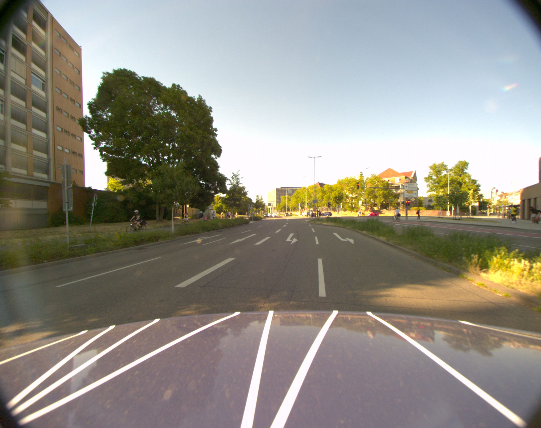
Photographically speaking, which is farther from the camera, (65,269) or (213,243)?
(213,243)

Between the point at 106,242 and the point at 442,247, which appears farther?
the point at 106,242

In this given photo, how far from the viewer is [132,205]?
31037 mm

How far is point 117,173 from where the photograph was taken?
25.9m

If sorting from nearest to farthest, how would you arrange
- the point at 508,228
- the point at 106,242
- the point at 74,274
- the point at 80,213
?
the point at 74,274 → the point at 106,242 → the point at 508,228 → the point at 80,213

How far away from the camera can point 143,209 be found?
31.7 m

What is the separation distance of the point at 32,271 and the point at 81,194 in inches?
985

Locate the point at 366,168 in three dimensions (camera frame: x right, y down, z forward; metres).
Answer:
(24.09, -12.14, 48.19)

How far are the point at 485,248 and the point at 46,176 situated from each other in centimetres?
5463

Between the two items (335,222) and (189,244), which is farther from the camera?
(335,222)

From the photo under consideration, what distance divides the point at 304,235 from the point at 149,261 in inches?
378

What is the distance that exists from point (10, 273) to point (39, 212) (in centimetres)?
2045

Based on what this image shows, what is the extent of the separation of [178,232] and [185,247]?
470cm

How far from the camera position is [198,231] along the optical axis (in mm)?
15998

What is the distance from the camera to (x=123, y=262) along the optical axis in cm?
741

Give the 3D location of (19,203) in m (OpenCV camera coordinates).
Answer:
(-23.47, -1.14, 17.71)

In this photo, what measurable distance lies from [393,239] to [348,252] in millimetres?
4721

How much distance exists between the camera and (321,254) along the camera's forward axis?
7.57 m

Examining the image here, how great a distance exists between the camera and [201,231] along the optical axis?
1606 cm

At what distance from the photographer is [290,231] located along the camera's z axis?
17.2 meters

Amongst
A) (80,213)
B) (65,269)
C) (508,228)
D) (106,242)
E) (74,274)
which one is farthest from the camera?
(80,213)

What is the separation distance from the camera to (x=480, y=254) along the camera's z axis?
4618 millimetres

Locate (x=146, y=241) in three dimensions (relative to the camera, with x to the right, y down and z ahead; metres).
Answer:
(-7.25, 1.49, 11.02)
